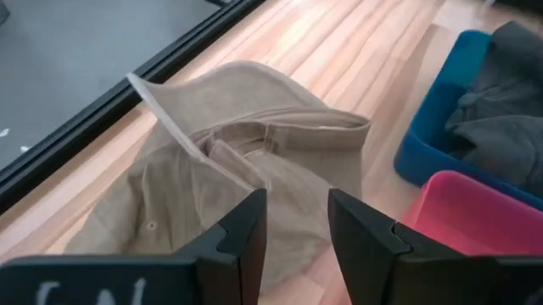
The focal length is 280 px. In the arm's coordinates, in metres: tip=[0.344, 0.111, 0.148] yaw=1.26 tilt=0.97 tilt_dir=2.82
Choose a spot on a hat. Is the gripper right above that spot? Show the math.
Hat: at (247, 181)
Spot straight below the gripper: (286, 271)
Gap right in the picture ≈ -0.029 m
Gap up in the picture ≈ 0.056 m
Picture right, in the arm's axes = (cos(yaw), sin(yaw)) = (cos(1.26), sin(1.26)) = (0.306, 0.952)
Picture up, in the arm's axes = (-sin(yaw), cos(yaw)) = (-0.952, 0.306)
Move = gap right × picture right + gap up × picture up = -0.029 × (0.306, 0.952) + 0.056 × (-0.952, 0.306) = (-0.062, -0.010) m
Target = tip + move = (0.344, 0.111) + (-0.062, -0.010) = (0.282, 0.101) m
Distance to move = √((-0.062)² + (-0.010)²) = 0.063 m
Lined up (within 0.02 m)? 0.063 ≥ 0.02, so no
